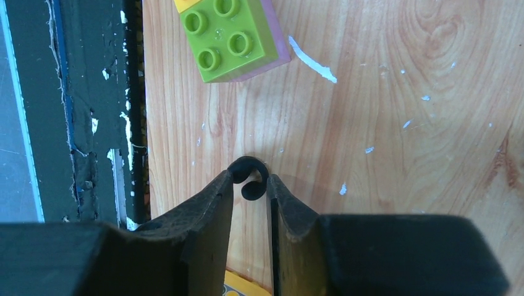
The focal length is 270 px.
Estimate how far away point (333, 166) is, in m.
0.145
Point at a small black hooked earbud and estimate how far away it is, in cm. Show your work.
Pixel: (243, 166)
Edge pixels: (239, 158), (263, 194)
Size in pixels = √((263 − 239)² + (194 − 158)²) = 43 px
Real size ≈ 2.7 cm
Depth = focal length × real size ÷ size in pixels = 270 × 2.7 ÷ 43 = 17.0 cm
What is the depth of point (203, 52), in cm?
11.1
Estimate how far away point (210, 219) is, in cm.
8.8
